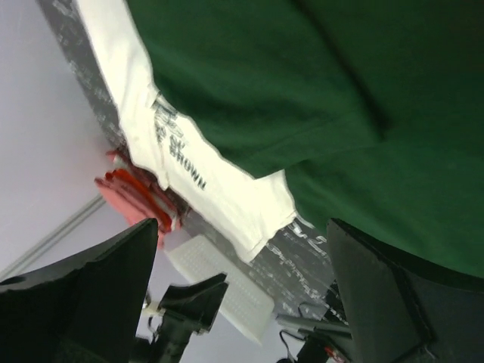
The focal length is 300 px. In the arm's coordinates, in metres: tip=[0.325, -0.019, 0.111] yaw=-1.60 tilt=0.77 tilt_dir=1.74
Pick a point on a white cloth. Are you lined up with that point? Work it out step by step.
White cloth: pixel (247, 208)
Going straight down, the gripper lands at: (344, 123)
Gap right in the picture ≈ -0.089 m
Gap up in the picture ≈ -0.236 m
Picture right, in the arm's axes = (cos(yaw), sin(yaw)) = (cos(-1.60), sin(-1.60)) = (-0.029, -1.000)
Picture up, in the arm's axes = (-sin(yaw), cos(yaw)) = (1.000, -0.029)
Move = gap right × picture right + gap up × picture up = -0.089 × (-0.029, -1.000) + (-0.236) × (1.000, -0.029) = (-0.233, 0.096) m
New position = tip + move = (0.325, -0.019) + (-0.233, 0.096) = (0.092, 0.077) m
Length of the move = √((-0.233)² + 0.096²) = 0.252 m
Lined up (within 0.02 m)? 0.252 ≥ 0.02, so no
